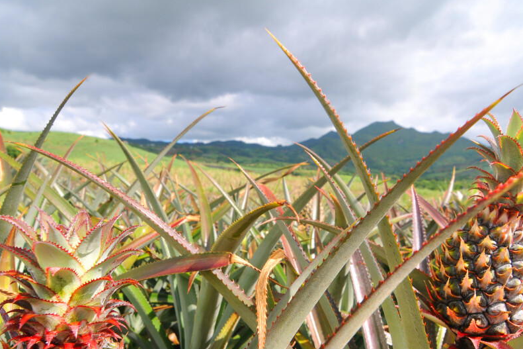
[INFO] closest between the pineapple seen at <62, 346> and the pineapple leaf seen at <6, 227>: The pineapple
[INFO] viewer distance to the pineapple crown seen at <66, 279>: 33.0cm
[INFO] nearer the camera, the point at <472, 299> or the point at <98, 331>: The point at <98, 331>
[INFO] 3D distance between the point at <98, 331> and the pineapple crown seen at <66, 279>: 5.3cm
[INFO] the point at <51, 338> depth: 31.8cm
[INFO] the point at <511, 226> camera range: 49.6cm
